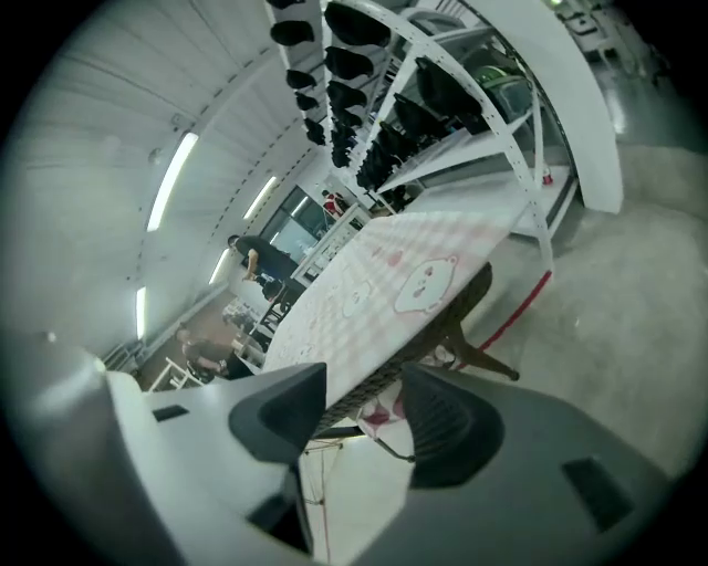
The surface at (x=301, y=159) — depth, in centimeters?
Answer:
421.9 cm
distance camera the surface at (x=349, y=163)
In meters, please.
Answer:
1.804 m
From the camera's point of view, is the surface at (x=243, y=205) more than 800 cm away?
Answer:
no
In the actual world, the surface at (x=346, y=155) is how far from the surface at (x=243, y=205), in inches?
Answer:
130.8 in
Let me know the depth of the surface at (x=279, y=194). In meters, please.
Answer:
4.527 m
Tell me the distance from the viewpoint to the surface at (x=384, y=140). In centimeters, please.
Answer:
76.1 cm
